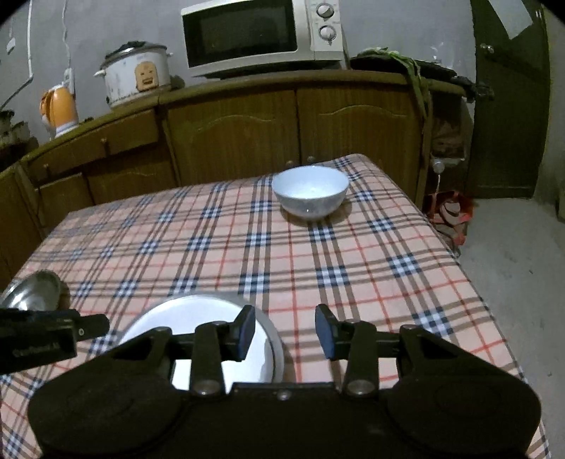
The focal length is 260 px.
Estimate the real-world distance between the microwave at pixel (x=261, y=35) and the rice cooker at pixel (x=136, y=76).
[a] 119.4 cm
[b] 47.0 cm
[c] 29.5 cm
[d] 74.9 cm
[b]
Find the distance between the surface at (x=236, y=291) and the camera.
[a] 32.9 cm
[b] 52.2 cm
[a]
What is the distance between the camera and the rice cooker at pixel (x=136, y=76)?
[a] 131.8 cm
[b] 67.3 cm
[b]
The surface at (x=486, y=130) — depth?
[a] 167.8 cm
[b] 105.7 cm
[b]
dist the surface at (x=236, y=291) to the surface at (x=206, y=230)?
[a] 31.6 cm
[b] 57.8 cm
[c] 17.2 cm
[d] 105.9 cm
[c]
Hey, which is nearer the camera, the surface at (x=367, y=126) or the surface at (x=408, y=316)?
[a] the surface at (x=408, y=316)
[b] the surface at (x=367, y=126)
[a]
